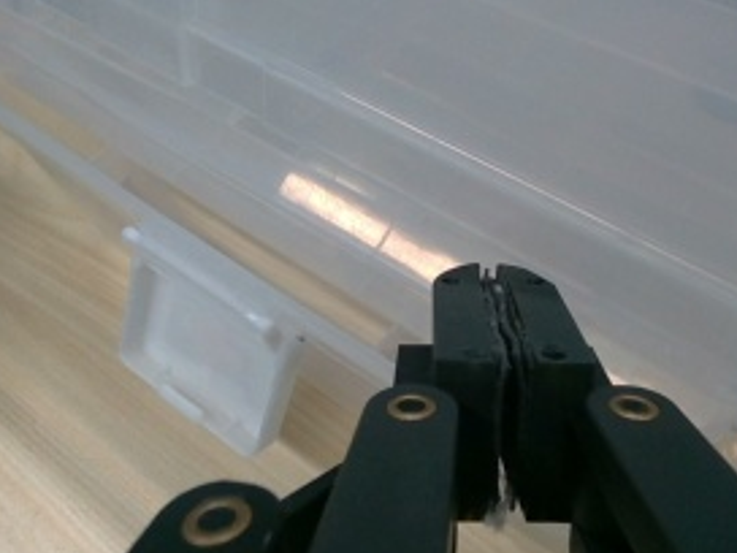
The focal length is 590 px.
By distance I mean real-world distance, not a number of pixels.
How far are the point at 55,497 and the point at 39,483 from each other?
0.033 feet

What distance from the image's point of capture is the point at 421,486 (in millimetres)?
60

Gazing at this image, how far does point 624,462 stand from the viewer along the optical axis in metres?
0.061

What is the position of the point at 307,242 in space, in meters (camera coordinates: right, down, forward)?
(-0.030, -0.017, 0.311)

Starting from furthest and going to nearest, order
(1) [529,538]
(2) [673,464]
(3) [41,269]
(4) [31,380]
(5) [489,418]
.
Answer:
(3) [41,269] > (4) [31,380] > (1) [529,538] > (5) [489,418] > (2) [673,464]

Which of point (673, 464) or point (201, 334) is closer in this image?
point (673, 464)

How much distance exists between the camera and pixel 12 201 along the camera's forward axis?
1.118ft

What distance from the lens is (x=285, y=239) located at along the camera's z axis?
1.035 feet

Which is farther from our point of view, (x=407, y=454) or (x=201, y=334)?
(x=201, y=334)

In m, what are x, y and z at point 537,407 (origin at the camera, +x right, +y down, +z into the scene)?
(0.023, 0.018, 0.077)

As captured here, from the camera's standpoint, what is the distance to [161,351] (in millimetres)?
209

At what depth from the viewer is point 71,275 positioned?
1.017 feet

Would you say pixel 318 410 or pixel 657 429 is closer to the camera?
pixel 657 429

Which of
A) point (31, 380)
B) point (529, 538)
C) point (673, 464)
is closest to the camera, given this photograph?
point (673, 464)

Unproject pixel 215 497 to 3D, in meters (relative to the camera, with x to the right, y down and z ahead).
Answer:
(-0.016, 0.023, 0.063)

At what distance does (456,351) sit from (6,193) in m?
0.339

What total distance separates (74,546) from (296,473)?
87 millimetres

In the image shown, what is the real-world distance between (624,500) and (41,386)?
0.279m

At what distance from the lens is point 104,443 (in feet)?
0.855

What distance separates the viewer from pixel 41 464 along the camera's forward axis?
10.19 inches

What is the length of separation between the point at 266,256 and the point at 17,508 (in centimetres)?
15.0

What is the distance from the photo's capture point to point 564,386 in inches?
3.01

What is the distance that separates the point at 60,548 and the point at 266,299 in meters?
0.150
